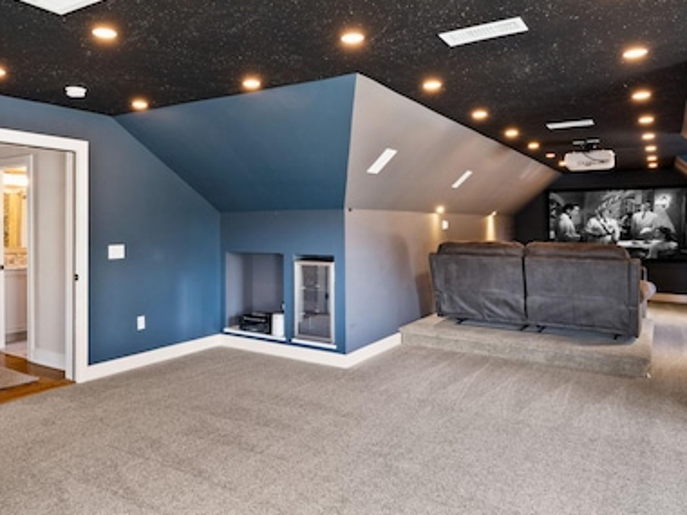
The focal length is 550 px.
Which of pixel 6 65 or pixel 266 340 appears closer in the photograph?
pixel 6 65

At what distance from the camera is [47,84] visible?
3843 mm

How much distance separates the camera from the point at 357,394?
466 cm

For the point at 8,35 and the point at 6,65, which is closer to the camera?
the point at 8,35

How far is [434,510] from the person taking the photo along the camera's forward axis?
2.87 metres

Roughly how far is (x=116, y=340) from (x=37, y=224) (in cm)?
159

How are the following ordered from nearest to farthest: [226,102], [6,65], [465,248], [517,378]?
[6,65]
[226,102]
[517,378]
[465,248]

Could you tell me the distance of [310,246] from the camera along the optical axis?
581 cm

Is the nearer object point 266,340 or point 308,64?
point 308,64

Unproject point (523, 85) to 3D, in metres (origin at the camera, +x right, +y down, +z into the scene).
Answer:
(1.37, -1.33, 4.32)

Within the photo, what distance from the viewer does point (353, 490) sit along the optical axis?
3022mm

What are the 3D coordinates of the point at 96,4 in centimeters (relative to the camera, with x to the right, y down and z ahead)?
(-119, -122, 247)

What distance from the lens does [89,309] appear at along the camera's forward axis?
192 inches

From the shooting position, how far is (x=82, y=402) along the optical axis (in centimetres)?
428

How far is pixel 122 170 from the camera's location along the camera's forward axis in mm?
5164

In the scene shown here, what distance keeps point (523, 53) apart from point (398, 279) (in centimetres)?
360

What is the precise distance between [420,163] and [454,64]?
90.5 inches

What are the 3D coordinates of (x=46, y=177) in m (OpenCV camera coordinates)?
(-3.08, -0.82, 5.39)

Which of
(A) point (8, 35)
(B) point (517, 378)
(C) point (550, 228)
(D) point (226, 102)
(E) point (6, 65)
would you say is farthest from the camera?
(C) point (550, 228)

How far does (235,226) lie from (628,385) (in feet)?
13.5

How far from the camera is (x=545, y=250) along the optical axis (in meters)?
6.18

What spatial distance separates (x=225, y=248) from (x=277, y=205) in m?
0.95

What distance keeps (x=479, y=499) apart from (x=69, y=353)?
12.2 feet
